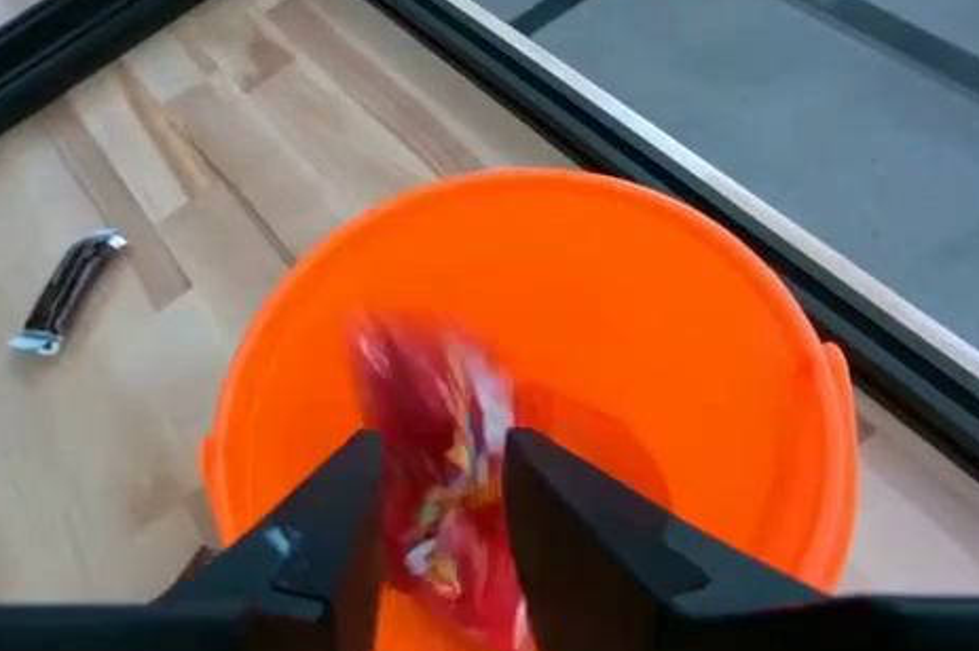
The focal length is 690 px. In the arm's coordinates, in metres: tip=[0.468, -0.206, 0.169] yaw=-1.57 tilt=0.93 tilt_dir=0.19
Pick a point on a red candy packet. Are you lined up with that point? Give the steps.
Red candy packet: pixel (462, 531)
Spot straight below the gripper: (541, 634)
Offset right in the picture ≈ -0.010 m
Offset up in the picture ≈ 0.008 m
Picture right, in the arm's axes = (cos(yaw), sin(yaw)) = (cos(-1.57), sin(-1.57)) = (0.001, -1.000)
Picture up, in the arm's axes = (-sin(yaw), cos(yaw)) = (1.000, 0.001)
Move = offset right × picture right + offset up × picture up = -0.010 × (0.001, -1.000) + 0.008 × (1.000, 0.001) = (0.008, 0.010) m
Target = tip + move = (0.468, -0.206) + (0.008, 0.010) = (0.476, -0.196) m
Length of the move = √(0.008² + 0.010²) = 0.013 m
Lined up (within 0.02 m)? 0.013 < 0.02, so yes
